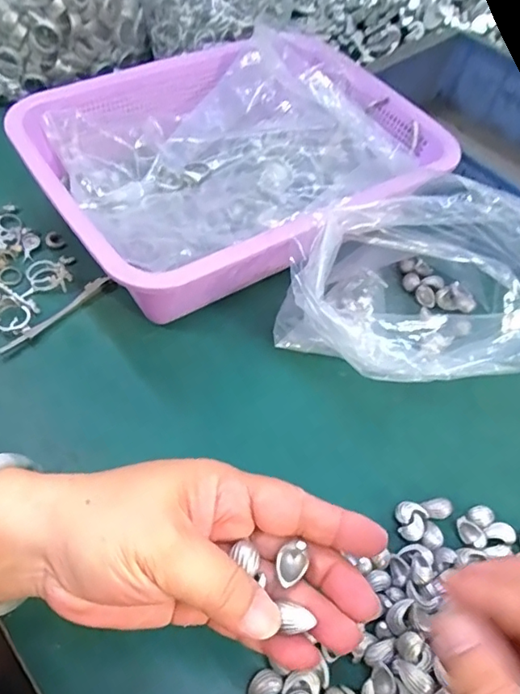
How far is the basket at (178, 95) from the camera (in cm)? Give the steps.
Opposite edges: (66, 224), (382, 80)
True size ≈ 28.2 cm
Size in pixels = √((382 − 66)² + (224 − 80)²) = 347 px
Focal length ≈ 530 px
Distance = focal length × true size ÷ size in pixels = 530 × 28.2 ÷ 347 = 43.1 cm
